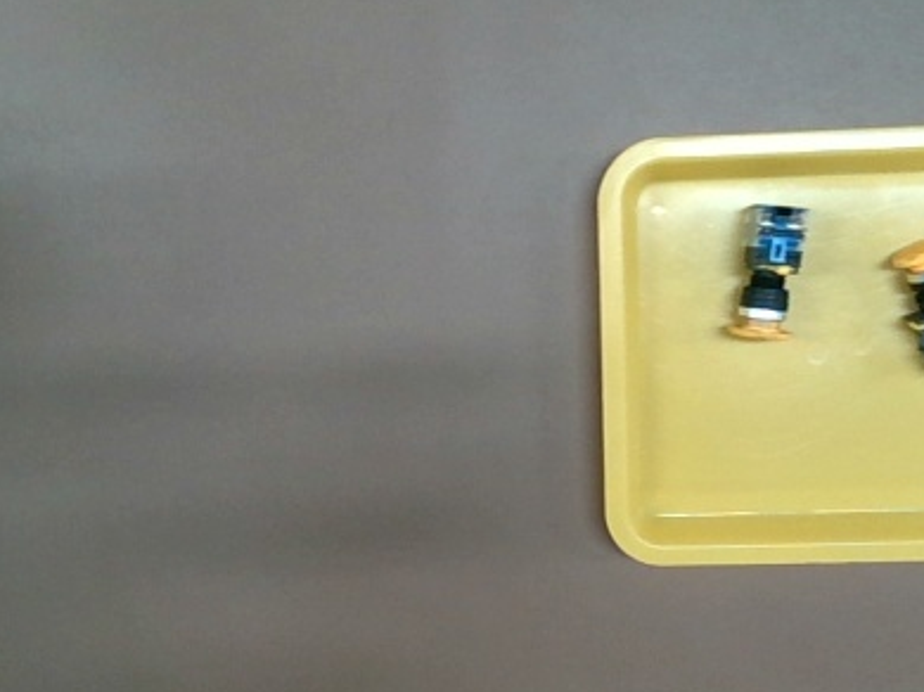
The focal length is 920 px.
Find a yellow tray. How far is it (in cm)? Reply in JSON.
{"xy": [820, 446], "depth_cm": 59.4}
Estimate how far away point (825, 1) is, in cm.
53.3
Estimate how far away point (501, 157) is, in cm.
56.5
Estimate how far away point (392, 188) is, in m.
0.573
